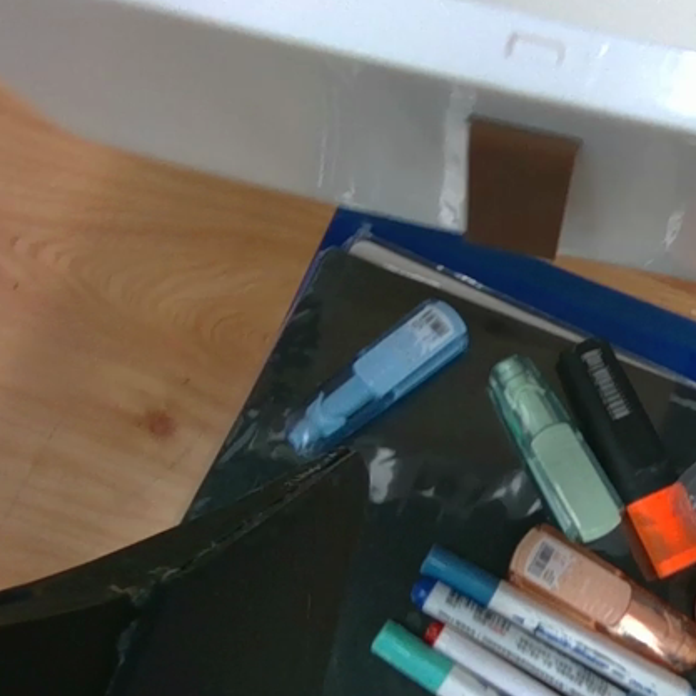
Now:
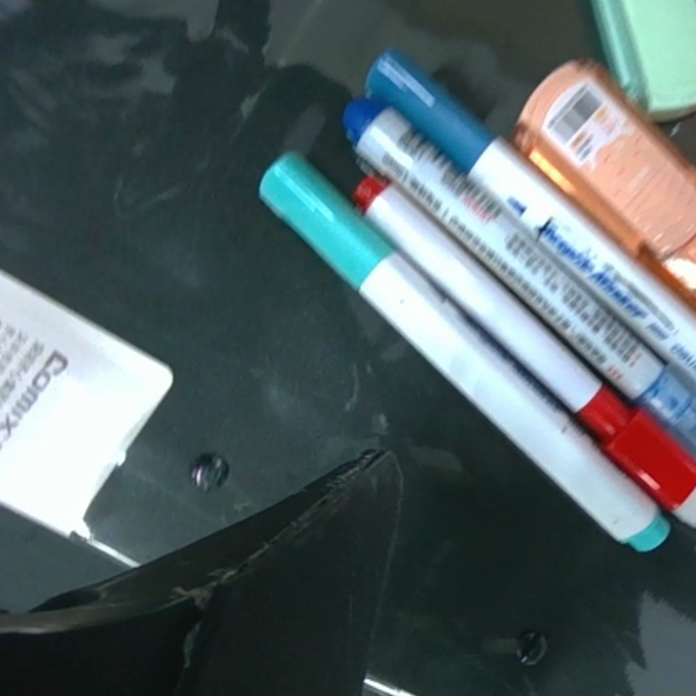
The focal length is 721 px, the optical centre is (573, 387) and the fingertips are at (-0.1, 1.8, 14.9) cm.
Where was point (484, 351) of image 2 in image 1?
out of view
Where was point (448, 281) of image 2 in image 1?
[487, 675]
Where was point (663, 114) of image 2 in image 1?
[592, 542]
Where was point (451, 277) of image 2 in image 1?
[488, 672]
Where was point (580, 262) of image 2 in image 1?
[562, 643]
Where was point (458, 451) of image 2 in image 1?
out of view
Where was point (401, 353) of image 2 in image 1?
out of view
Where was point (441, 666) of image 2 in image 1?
out of view
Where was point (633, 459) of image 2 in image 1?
out of view
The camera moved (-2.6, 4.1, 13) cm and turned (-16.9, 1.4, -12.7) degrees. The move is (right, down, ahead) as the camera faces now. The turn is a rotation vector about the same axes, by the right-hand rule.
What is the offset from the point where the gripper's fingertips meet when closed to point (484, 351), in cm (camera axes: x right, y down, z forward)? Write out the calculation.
Same point in image 1: out of view, so can't triangulate
Estimated depth: about 16.8 cm
Right of the camera = (x - centre x) * depth / focal length = (484 - 573) * 16.8 / 721 = -2.1 cm
Down from the camera = (y - centre y) * depth / focal length = (351 - 387) * 16.8 / 721 = -0.8 cm
From the fingertips = (right, down, depth) - fingertips = (-2.1, -0.8, 16.8) - (-0.1, 1.8, 14.9) = (-2.0, -2.6, 1.9) cm
Between the fingers? no
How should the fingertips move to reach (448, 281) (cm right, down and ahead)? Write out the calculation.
Same point in image 1: (487, 675)
Lens distortion: small
Without the rotation = (487, 675) rotated by (16.9, -1.4, 12.7) degrees = (440, 425)
Shift in y = 425 - 281 = 144 px
Pixels from centre = 425 - 387 = 38 px
Depth = (focal length * move down - pixels from centre * move ahead) / shift = (721 * 4.1 - 38 * 13) / 144 = (2956.1 - 494) / 144 = 2462.1 / 144 = 17.1 cm
Right of the camera = (x - centre x) * depth / focal length = (448 - 573) * 17.1 / 721 = -3.0 cm
Down from the camera = (y - centre y) * depth / focal length = (281 - 387) * 17.1 / 721 = -2.5 cm
From the fingertips = (right, down, depth) - fingertips = (-3.0, -2.5, 17.1) - (-0.1, 1.8, 14.9) = (-2.9, -4.3, 2.2) cm
Between the fingers? no
